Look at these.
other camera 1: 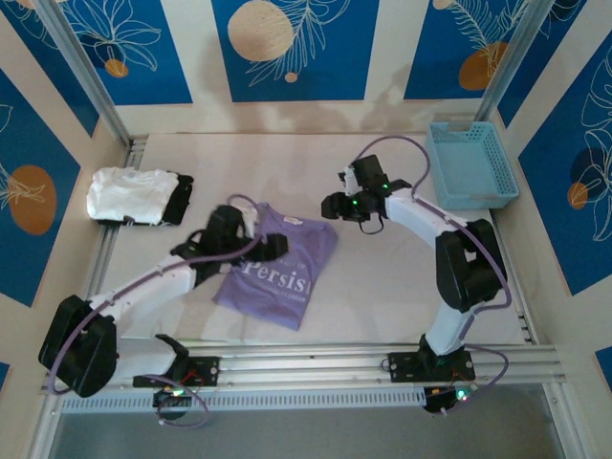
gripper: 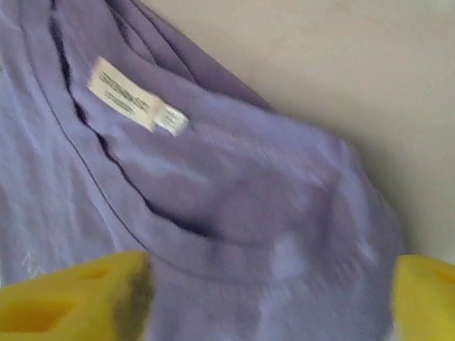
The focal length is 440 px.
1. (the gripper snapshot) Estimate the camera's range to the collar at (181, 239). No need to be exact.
8 inches from the camera.
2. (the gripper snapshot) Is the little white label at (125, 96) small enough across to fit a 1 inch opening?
yes
